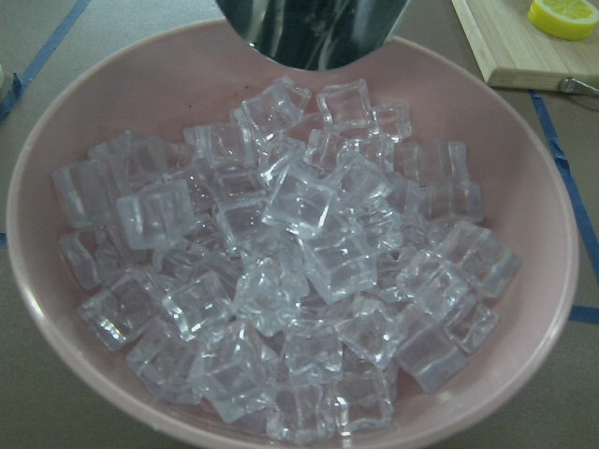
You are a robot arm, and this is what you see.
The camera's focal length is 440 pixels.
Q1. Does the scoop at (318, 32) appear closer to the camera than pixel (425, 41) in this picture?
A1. Yes

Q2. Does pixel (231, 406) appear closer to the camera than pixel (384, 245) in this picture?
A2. Yes

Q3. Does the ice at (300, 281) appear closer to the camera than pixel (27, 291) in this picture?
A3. No

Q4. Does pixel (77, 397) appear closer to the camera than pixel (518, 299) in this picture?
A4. No

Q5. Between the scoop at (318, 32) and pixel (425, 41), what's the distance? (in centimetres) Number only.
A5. 29.3

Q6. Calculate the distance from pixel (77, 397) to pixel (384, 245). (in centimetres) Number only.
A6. 15.7

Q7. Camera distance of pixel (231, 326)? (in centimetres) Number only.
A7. 16.6

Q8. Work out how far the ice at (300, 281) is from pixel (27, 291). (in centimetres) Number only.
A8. 9.9

